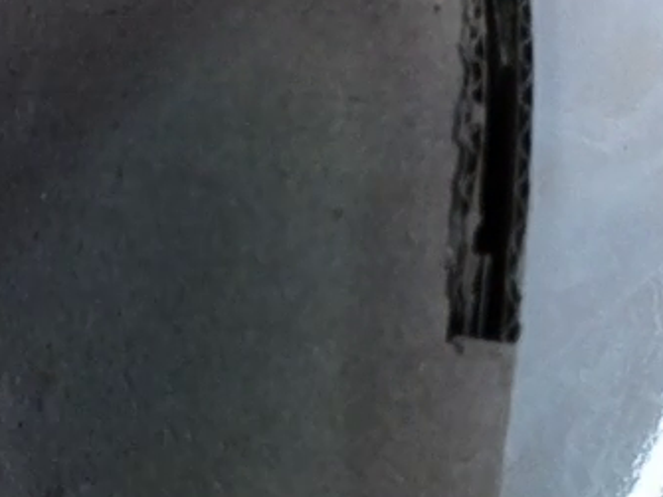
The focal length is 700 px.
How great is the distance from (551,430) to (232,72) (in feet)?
0.24

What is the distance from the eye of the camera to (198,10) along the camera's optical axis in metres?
0.11

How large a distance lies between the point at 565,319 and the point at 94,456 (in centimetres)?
7.3

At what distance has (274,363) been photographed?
97mm

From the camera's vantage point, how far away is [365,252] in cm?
9.9

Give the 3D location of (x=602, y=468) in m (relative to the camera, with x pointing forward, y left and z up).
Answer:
(0.096, -0.041, -0.032)

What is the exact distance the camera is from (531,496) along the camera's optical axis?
9.6cm

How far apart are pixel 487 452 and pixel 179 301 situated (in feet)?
0.16

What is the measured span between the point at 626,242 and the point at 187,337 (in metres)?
0.07

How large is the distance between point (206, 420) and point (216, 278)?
0.02 meters

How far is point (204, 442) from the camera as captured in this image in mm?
96

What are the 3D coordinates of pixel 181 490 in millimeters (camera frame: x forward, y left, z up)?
(95, 22, -35)

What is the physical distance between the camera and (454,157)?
10.1cm

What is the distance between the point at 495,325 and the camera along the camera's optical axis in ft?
0.32

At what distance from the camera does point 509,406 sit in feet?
0.32

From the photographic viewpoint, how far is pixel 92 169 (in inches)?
4.14

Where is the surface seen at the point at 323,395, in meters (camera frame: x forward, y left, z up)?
(0.096, 0.001, -0.020)

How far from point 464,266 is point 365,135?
0.078 feet
